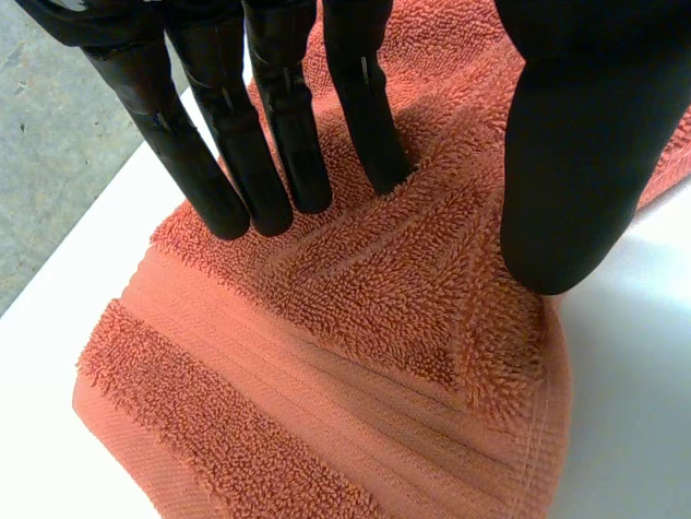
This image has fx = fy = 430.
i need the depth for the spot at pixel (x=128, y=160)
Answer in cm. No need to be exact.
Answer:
around 52 centimeters
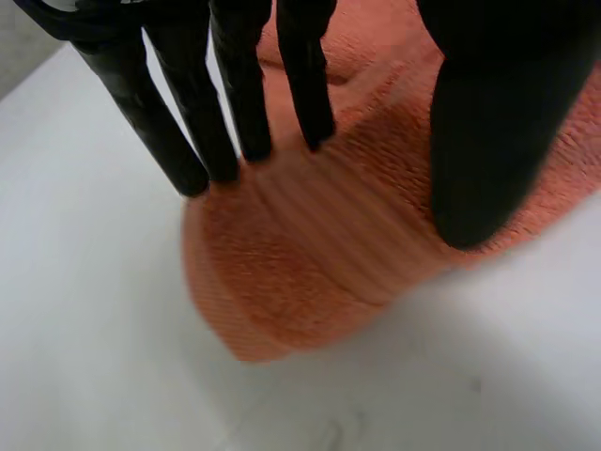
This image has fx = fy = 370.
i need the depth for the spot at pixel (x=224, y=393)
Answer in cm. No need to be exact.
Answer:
around 16 centimeters
